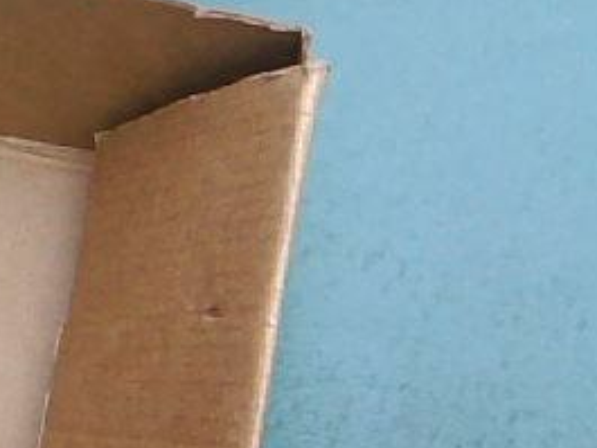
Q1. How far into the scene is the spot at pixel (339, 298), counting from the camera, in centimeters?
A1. It's about 35.4 centimeters away.

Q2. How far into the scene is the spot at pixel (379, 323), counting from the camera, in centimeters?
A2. It's about 35.3 centimeters away.

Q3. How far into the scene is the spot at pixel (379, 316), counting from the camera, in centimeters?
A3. It's about 35.3 centimeters away.

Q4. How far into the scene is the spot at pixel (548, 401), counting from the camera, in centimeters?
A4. It's about 35.1 centimeters away.

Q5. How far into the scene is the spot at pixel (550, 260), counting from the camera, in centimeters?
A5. It's about 36.3 centimeters away.

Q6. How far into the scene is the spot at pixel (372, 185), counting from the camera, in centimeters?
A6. It's about 36.4 centimeters away.

